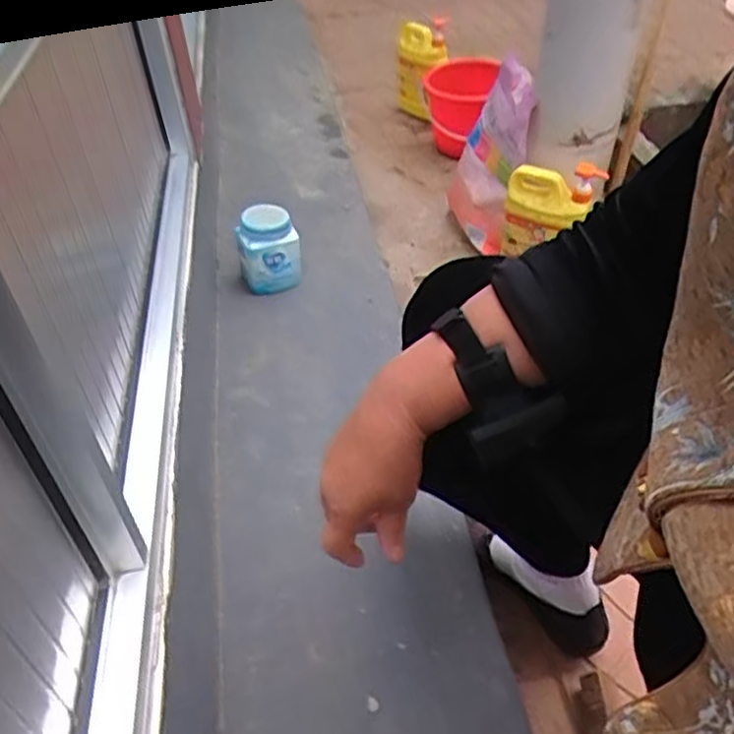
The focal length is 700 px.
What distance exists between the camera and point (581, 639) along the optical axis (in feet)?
2.651

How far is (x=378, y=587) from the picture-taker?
750mm

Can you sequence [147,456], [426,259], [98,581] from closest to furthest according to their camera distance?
1. [98,581]
2. [147,456]
3. [426,259]

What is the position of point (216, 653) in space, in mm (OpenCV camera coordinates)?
(-145, 276, 679)

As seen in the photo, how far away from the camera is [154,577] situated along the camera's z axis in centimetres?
59.4

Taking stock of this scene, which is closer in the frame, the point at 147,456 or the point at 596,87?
the point at 147,456

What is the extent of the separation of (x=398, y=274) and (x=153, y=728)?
1.090 meters

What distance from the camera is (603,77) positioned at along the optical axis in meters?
1.310

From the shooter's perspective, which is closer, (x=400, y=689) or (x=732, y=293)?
(x=732, y=293)

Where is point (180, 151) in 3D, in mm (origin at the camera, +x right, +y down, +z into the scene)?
(-330, -383, 1249)

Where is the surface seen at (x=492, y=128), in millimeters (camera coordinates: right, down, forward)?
(267, -507, 1498)

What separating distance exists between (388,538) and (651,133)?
5.233 feet

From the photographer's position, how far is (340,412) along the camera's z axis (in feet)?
3.268

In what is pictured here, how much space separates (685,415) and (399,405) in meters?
0.202

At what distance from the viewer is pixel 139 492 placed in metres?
1.013

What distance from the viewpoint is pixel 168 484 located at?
0.673 metres

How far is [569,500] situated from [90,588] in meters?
0.533

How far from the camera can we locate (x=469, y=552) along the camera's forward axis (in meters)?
0.787

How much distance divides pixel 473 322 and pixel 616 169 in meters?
1.066

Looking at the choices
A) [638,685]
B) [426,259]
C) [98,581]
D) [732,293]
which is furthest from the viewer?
[426,259]

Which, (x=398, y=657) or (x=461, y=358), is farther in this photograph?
(x=398, y=657)

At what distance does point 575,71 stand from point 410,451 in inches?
42.65

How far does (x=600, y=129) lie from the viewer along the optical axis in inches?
52.83
